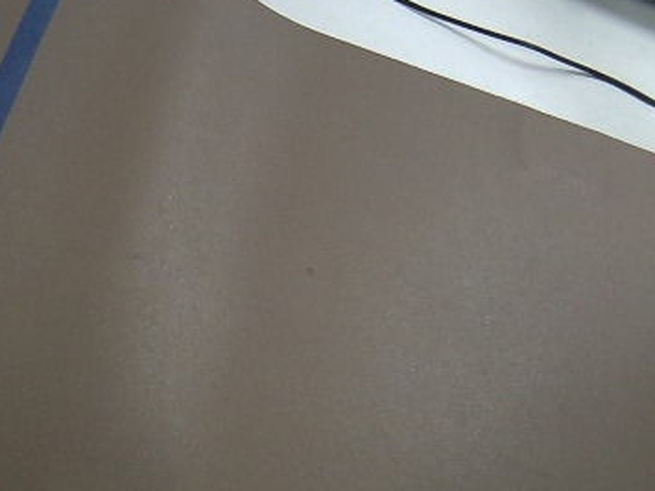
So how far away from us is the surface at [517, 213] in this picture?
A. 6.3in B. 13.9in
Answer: B
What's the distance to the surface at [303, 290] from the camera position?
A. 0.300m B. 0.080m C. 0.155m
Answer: A
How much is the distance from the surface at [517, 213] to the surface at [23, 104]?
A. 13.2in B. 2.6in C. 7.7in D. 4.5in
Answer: C
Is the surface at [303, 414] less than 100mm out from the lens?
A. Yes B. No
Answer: B
